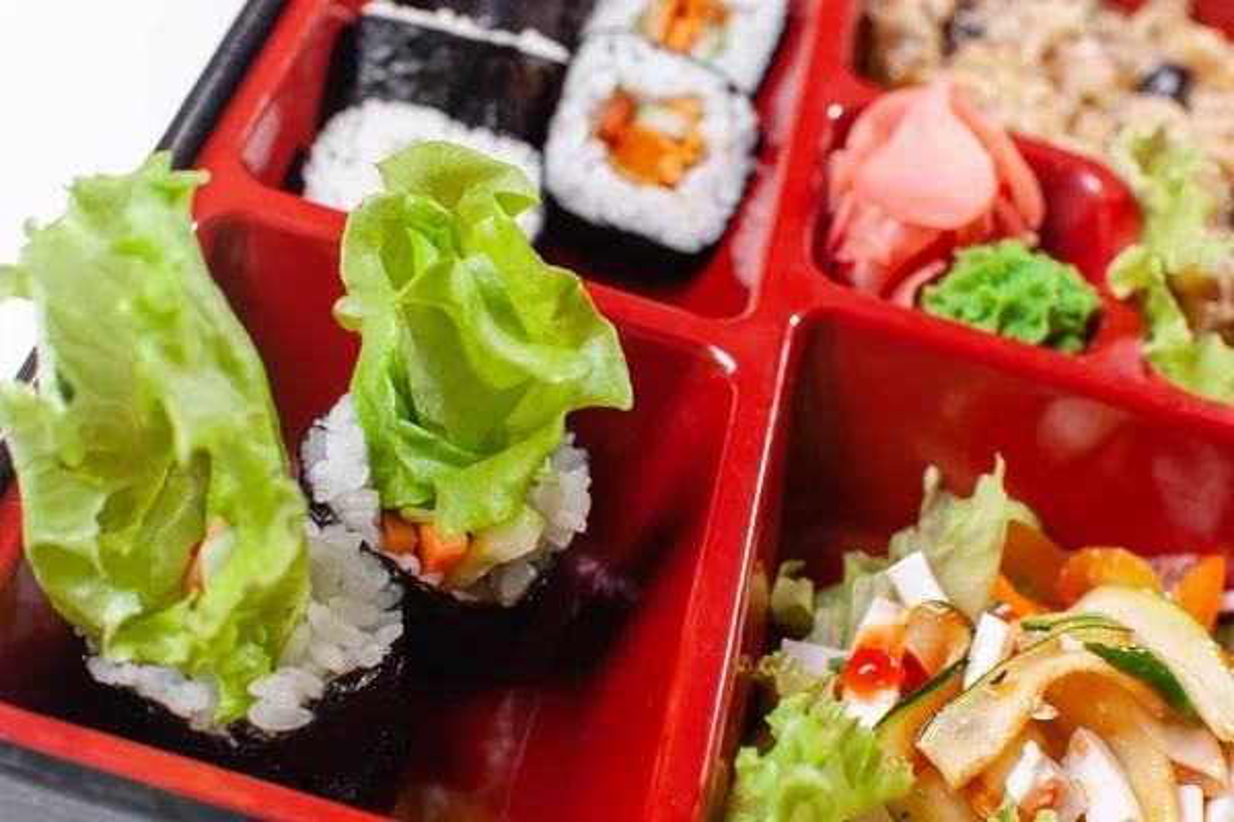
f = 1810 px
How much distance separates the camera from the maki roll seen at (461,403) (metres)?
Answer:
Approx. 0.25 meters
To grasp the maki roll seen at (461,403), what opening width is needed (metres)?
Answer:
Approx. 0.04 meters
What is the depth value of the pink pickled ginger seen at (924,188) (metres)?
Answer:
Approx. 0.33 meters
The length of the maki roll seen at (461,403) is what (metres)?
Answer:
Approx. 0.07 meters
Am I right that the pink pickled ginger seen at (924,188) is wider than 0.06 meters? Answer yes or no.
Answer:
No
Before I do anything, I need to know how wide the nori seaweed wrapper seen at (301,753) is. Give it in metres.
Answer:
Approx. 0.04 meters
